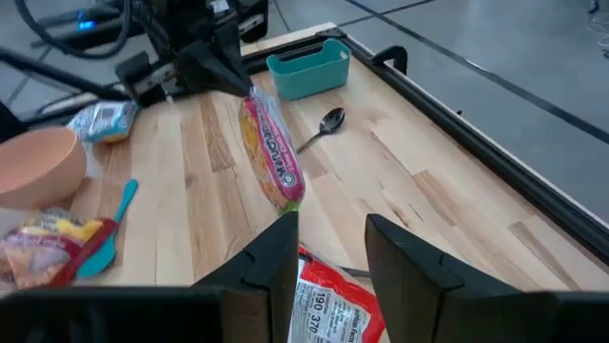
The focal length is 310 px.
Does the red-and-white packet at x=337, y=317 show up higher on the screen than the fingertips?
no
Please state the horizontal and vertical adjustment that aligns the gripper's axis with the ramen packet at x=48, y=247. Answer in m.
left: 0.316 m, down: 0.155 m
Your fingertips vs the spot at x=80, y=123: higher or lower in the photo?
lower
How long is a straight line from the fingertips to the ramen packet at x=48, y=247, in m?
0.411 m
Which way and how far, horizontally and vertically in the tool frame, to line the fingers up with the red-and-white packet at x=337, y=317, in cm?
right: 1.0 cm, down: 10.1 cm
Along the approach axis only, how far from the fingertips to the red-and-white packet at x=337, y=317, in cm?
5.7 cm
